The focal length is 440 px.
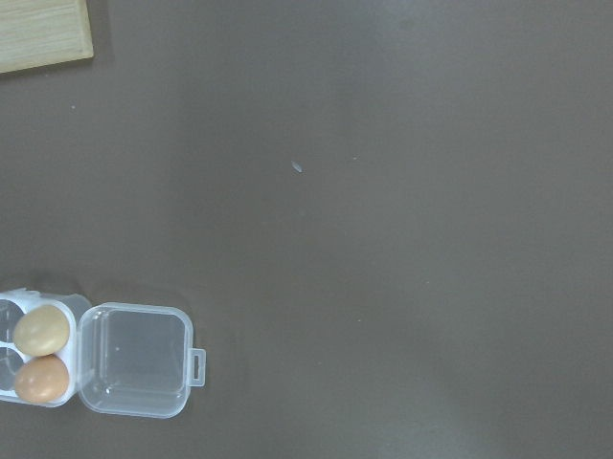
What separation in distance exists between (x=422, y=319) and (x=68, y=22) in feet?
1.357

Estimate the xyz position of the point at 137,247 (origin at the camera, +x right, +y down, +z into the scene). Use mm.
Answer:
(-163, 18, 423)

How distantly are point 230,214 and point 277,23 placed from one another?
17.5 cm

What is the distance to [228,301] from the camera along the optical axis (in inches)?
16.47

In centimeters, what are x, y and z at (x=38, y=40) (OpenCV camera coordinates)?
(-24.3, -17.0, 39.8)

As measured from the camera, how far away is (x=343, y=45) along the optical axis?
384mm

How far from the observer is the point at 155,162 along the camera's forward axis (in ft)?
1.357

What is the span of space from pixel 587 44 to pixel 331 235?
264mm

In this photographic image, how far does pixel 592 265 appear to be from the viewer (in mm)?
377

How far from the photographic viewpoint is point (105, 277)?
0.430 meters

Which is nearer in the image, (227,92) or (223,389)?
(227,92)

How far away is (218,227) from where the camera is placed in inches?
16.24

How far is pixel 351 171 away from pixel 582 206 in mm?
198

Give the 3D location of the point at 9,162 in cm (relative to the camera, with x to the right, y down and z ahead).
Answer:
(-29.1, -6.5, 43.0)

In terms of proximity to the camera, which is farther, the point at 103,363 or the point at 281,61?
the point at 103,363

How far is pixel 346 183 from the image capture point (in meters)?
0.395

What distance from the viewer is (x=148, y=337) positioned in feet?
1.405

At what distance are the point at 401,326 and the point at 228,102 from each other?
0.842ft

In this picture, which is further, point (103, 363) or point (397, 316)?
point (103, 363)

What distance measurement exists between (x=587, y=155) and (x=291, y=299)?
11.14 inches

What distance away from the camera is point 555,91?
36.8cm
